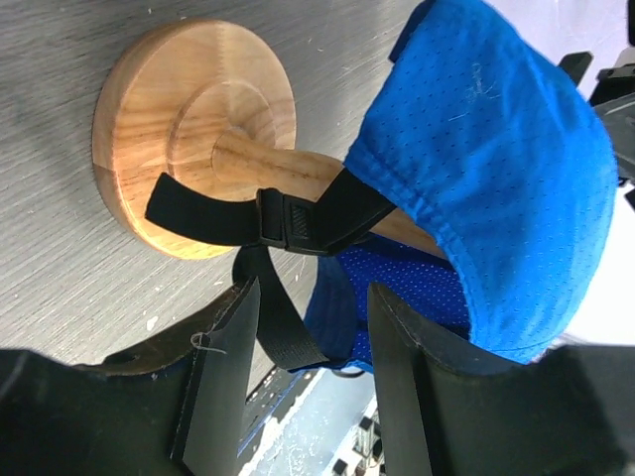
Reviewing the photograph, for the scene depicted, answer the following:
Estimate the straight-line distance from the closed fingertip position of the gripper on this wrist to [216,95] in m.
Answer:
0.140

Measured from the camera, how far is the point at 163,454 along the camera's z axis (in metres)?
0.064

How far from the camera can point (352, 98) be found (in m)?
0.404

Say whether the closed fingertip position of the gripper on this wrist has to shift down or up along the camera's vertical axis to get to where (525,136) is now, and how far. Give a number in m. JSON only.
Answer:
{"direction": "up", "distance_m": 0.053}

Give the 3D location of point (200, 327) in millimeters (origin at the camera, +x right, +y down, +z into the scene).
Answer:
(-28, 21, 93)

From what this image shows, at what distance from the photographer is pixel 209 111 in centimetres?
22.7

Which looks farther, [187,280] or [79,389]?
[187,280]

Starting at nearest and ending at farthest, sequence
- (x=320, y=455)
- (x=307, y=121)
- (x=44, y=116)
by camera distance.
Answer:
(x=44, y=116)
(x=307, y=121)
(x=320, y=455)

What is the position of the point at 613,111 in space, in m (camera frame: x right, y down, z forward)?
(0.180, -0.078, 0.233)

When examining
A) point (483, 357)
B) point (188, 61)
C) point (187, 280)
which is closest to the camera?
point (483, 357)

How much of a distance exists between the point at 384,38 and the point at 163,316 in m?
0.355

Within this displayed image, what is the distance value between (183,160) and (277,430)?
1.419 ft

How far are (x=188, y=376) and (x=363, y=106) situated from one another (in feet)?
1.334

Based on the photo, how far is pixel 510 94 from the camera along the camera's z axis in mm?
135

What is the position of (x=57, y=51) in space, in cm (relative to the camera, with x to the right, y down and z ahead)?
(-12.0, -8.7, 17.7)

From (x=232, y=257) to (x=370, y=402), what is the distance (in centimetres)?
72.0

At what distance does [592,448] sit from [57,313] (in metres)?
0.257

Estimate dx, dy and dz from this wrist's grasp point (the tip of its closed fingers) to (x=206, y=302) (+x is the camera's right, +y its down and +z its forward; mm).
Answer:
(-91, 36, 177)

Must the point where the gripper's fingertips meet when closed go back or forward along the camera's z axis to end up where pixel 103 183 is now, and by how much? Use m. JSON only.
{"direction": "forward", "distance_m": 0.059}

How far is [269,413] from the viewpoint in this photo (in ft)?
1.606

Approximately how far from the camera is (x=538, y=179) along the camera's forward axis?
5.21 inches

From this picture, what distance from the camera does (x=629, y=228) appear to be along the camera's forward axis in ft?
1.958

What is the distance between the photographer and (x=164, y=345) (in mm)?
82

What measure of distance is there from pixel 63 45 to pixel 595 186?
0.231 m

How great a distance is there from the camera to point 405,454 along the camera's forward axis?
3.36 inches

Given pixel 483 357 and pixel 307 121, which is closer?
pixel 483 357

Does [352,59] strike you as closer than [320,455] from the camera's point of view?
Yes
